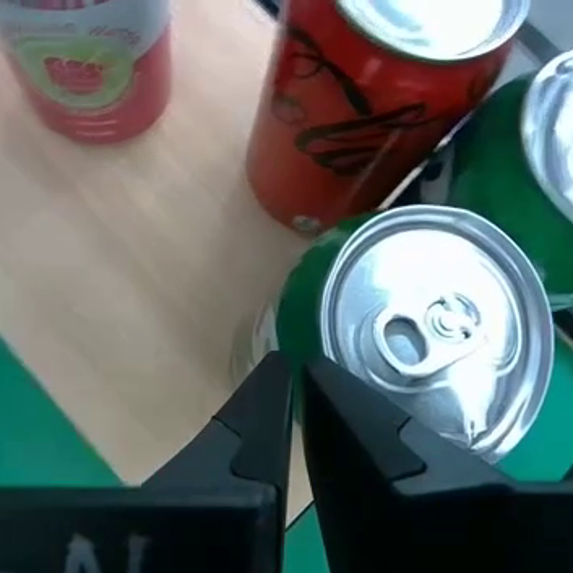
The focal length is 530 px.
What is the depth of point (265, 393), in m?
0.083
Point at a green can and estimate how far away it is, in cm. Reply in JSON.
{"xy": [437, 331], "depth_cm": 11.3}
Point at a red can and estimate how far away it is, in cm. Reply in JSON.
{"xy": [364, 98], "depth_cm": 13.9}
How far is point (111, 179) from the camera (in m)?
0.237
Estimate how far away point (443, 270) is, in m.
0.118
